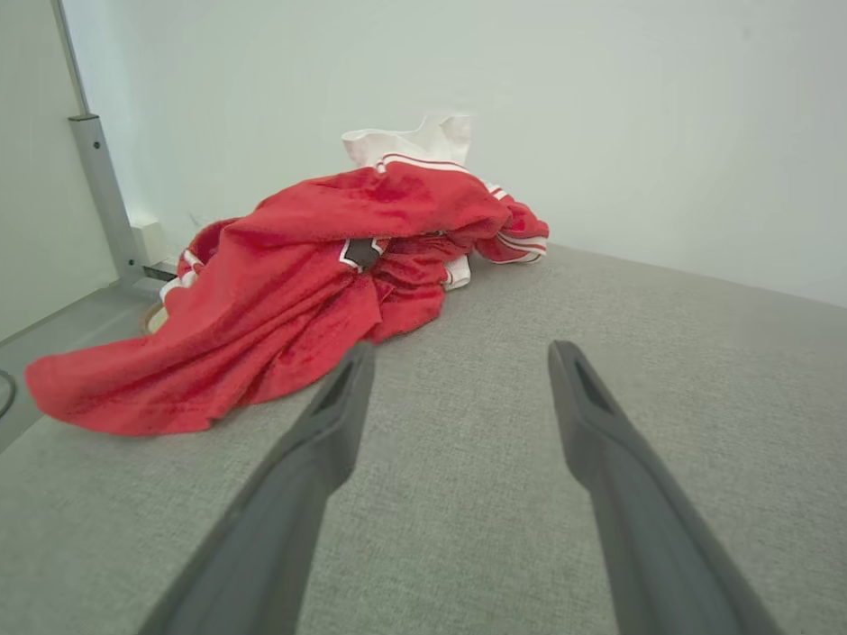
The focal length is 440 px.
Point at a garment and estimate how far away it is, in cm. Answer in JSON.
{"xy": [313, 276], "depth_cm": 26.8}
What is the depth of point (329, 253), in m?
0.28
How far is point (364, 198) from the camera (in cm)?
30.3
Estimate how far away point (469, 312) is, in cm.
34.0
